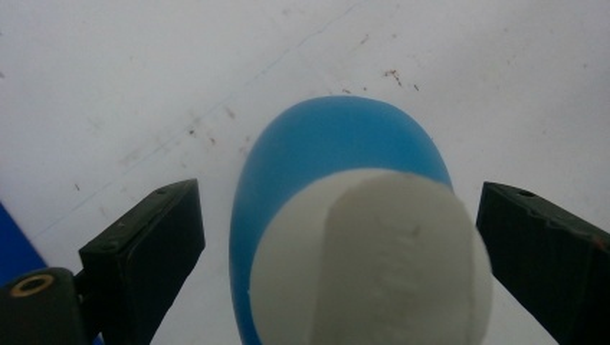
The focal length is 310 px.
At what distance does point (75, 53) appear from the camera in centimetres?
23.2

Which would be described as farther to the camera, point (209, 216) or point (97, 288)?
point (209, 216)

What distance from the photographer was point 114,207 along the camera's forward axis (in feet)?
0.753

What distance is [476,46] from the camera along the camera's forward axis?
23.2 cm

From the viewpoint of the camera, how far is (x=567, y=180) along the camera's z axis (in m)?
0.230

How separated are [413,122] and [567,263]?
0.575ft

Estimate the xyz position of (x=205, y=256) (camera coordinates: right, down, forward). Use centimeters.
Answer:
(-7.4, 6.2, 22.9)

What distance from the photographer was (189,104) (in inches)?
9.10

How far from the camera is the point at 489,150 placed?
0.231 meters

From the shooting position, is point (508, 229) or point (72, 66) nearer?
point (508, 229)

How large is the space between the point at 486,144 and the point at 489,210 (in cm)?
16.7

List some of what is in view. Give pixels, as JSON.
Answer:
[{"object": "upright blue plastic bottle", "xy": [338, 144]}]

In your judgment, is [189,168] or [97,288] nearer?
[97,288]

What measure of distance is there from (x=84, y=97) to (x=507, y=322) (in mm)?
357

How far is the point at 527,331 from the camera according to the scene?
230mm

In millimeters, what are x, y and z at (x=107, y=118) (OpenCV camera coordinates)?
(-148, -41, 231)

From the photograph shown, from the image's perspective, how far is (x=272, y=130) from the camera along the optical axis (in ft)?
0.723

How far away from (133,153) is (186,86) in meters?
0.063
